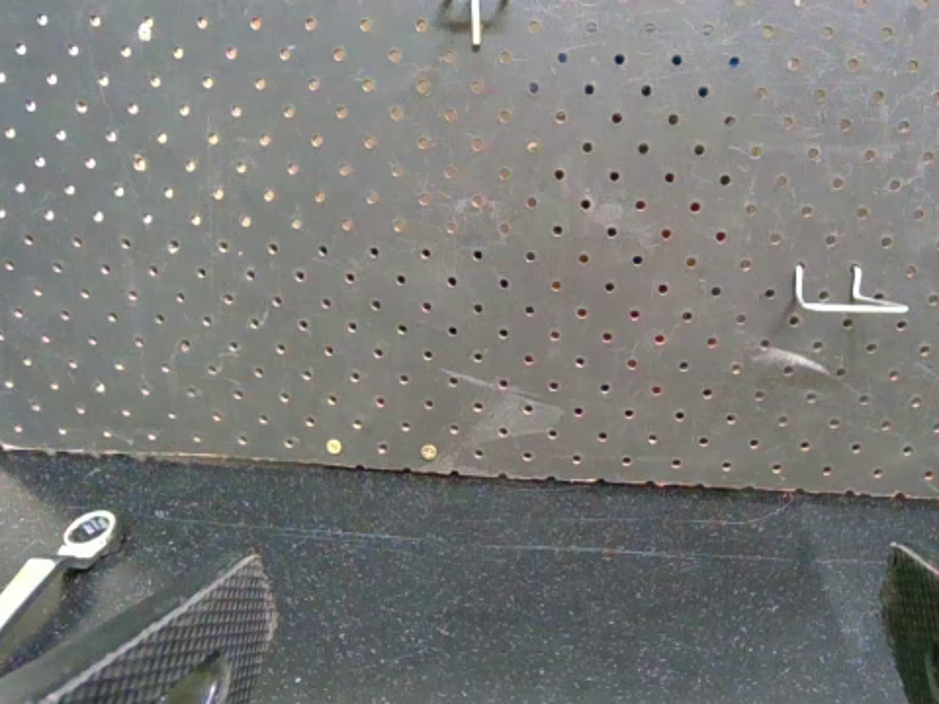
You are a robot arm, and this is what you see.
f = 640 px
Operator: If the gripper's shell got scuffed by the wrench at (90, 536), which side, right or left in the camera's view, would the scuff most likely be on?
Robot: left
Operator: The wrench at (90, 536) lands on which side, right or left, if the image is flipped top-to-bottom?
Robot: left
